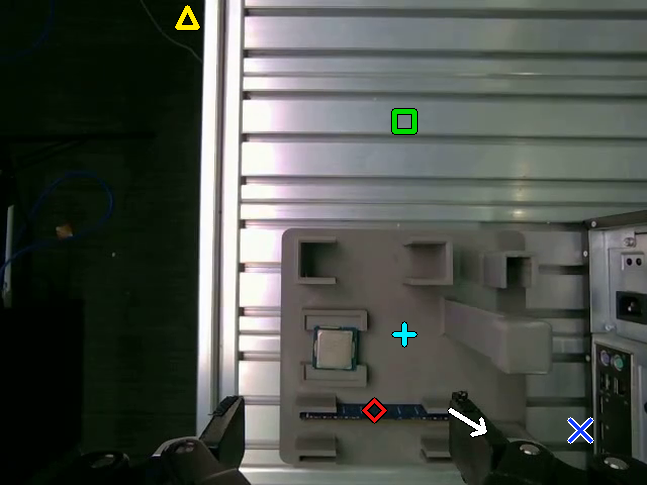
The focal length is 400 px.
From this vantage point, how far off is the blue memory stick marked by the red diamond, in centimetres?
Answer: 34.1 centimetres.
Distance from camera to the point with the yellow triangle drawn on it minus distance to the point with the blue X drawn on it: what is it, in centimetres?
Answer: 88.7 centimetres.
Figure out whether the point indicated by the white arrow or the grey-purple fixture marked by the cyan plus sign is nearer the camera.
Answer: The point indicated by the white arrow.
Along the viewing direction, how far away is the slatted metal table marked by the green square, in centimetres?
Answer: 37.0 centimetres.
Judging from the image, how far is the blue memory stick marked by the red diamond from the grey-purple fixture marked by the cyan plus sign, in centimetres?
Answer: 7.0 centimetres.
